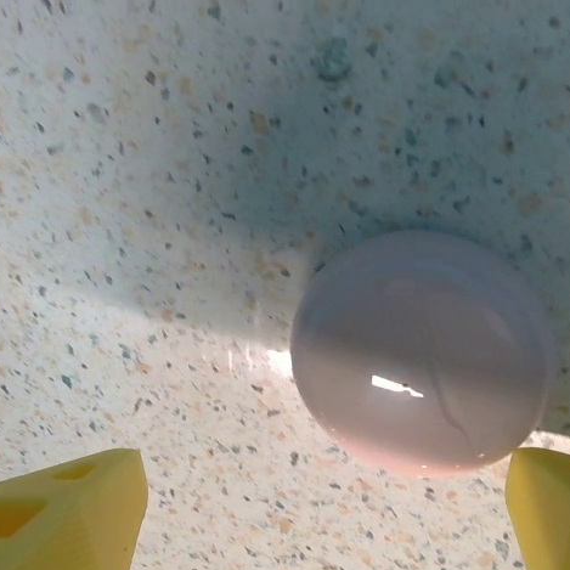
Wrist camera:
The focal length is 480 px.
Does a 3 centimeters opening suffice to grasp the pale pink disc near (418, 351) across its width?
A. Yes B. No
B. No
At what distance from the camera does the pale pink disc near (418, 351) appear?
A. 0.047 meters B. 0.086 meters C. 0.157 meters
B. 0.086 meters
